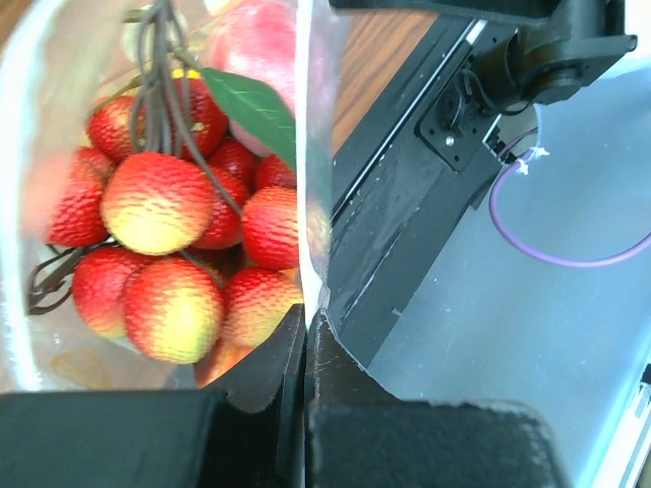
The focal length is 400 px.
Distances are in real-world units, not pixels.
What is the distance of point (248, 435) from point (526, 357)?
500 mm

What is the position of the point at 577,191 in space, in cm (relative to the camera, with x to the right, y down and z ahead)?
(31.3, -7.1, 50.2)

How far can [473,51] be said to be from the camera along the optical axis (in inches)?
16.88

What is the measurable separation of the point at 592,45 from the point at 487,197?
0.177m

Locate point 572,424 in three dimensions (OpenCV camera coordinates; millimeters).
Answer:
(309, 228, 504)

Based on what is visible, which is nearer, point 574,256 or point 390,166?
point 390,166

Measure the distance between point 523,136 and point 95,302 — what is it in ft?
1.535

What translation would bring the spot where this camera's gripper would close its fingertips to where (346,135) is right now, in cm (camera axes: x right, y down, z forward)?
(2.2, -13.1, 23.0)

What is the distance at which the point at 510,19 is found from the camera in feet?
0.464

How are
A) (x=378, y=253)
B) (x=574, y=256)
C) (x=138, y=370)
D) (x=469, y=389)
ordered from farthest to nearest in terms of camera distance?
(x=574, y=256) → (x=469, y=389) → (x=378, y=253) → (x=138, y=370)

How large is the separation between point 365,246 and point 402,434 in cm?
35.2

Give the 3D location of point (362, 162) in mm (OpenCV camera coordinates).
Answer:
(30, -83, 385)

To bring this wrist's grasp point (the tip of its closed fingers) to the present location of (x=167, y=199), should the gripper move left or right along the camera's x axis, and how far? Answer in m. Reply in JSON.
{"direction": "left", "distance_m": 0.052}

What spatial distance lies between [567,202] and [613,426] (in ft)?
1.044

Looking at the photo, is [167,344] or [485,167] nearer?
[167,344]

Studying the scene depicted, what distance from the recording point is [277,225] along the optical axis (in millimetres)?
163

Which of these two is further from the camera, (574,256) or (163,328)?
(574,256)

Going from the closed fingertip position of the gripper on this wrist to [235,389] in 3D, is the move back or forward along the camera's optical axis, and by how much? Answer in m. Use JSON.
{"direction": "back", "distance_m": 0.074}

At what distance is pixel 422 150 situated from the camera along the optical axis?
0.409m

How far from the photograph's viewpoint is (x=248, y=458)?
49 mm

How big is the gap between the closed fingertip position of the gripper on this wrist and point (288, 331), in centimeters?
3.4

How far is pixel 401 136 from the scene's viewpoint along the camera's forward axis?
400mm

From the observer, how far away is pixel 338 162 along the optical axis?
0.376 meters

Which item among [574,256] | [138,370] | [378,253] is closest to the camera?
[138,370]

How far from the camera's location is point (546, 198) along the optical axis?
1.574 feet

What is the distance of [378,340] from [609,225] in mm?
377

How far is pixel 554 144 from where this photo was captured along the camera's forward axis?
1.589 ft
